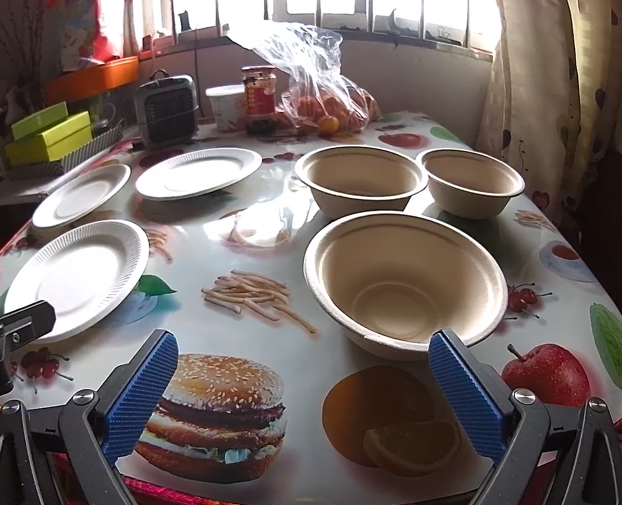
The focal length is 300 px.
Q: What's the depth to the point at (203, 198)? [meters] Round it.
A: 0.34 m.
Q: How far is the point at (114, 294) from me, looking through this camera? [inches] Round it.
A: 8 in.
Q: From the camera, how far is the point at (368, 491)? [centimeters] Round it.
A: 11 cm.
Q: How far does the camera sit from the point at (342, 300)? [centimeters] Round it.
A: 21 cm.
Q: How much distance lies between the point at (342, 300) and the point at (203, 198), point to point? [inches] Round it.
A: 9 in.
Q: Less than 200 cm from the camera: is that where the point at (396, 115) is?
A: Yes.
